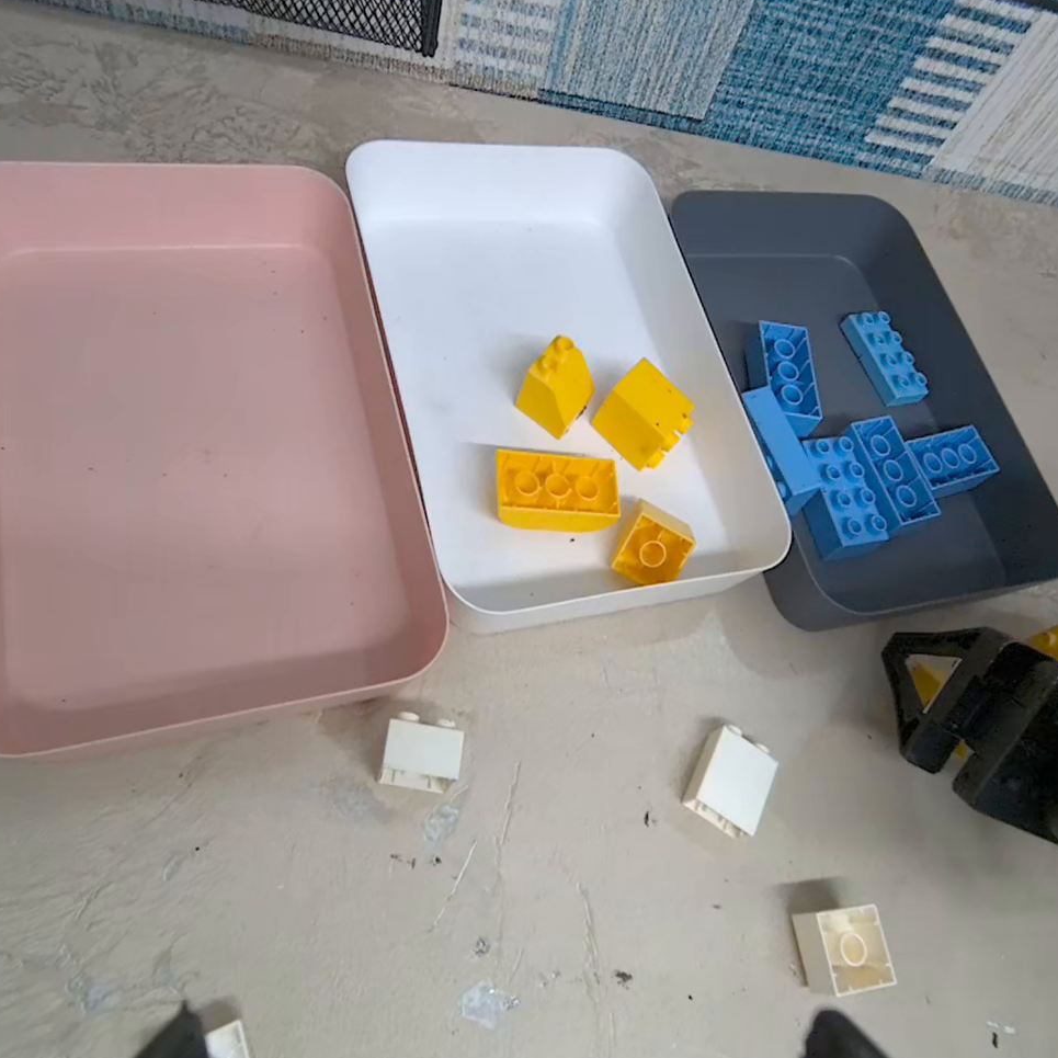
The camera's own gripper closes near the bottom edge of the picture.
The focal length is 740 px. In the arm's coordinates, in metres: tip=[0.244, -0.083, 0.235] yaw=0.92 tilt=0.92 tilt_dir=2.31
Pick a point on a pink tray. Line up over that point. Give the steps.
Pink tray: at (177, 466)
Spot straight below the gripper: (367, 1005)
Error right in the picture ≈ -0.105 m
Error up in the picture ≈ 0.218 m
Picture right, in the arm's axes = (cos(yaw), sin(yaw)) = (cos(0.92), sin(0.92)) = (0.606, 0.796)
Picture up, in the arm's axes = (-sin(yaw), cos(yaw)) = (-0.796, 0.606)
Move = error right × picture right + error up × picture up = -0.105 × (0.606, 0.796) + 0.218 × (-0.796, 0.606) = (-0.237, 0.049) m
New position = tip + move = (0.244, -0.083) + (-0.237, 0.049) = (0.007, -0.034) m
Distance to move = √((-0.237)² + 0.049²) = 0.242 m
Lined up to begin with (within 0.02 m)? 0.242 ≥ 0.02, so no
